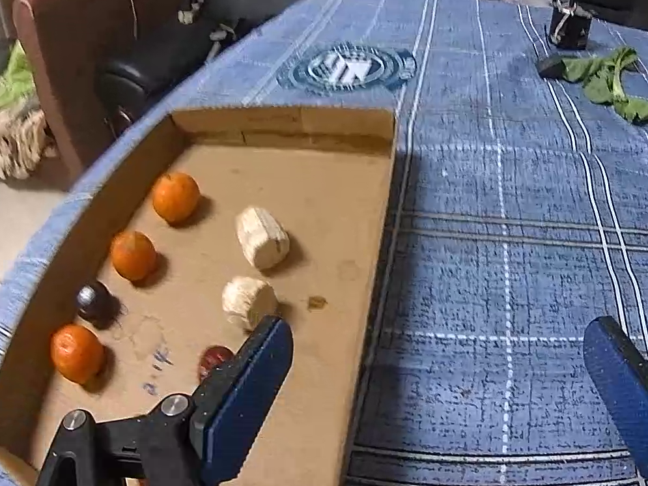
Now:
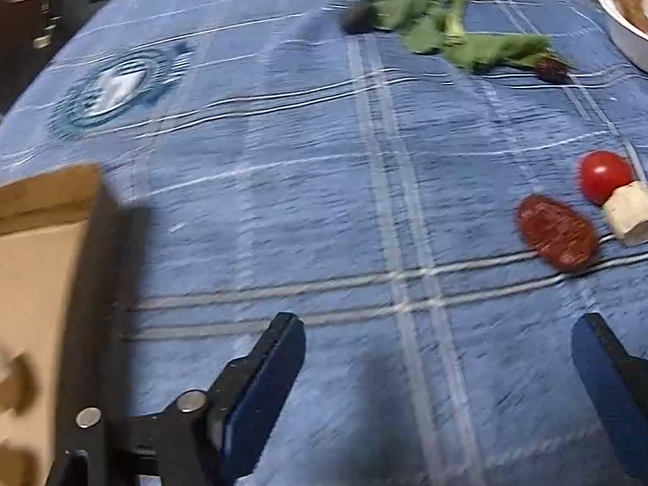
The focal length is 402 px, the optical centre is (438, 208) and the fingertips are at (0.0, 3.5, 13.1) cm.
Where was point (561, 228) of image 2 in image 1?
out of view
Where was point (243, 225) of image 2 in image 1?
[497, 182]
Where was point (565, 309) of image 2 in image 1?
out of view
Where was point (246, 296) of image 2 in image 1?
[503, 221]
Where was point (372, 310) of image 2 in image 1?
[587, 243]
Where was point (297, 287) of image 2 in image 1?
[539, 223]
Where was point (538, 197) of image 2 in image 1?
out of view
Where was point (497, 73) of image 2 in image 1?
[647, 127]
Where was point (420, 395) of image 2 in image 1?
[616, 292]
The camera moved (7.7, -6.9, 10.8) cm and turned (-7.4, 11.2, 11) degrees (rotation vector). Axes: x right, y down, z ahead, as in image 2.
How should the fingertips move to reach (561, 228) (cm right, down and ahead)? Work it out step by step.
Match in image 1: out of view, so can't triangulate
Depth ≈ 17.9 cm
Right of the camera ≈ 5.7 cm
Down from the camera ≈ 0.9 cm
From the fingertips = (right, down, depth) - fingertips = (5.7, 0.9, 17.9) - (0.0, 3.5, 13.1) = (5.7, -2.6, 4.8) cm
Between the fingers? no
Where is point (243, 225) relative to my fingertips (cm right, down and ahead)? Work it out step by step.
Match in image 1: (497, 182)
Lens distortion: too large to triangulate
Depth ≈ 18.6 cm
Right of the camera ≈ -9.9 cm
Down from the camera ≈ 0.8 cm
From the fingertips = (right, down, depth) - fingertips = (-9.9, 0.8, 18.6) - (0.0, 3.5, 13.1) = (-9.9, -2.7, 5.5) cm
Between the fingers? no
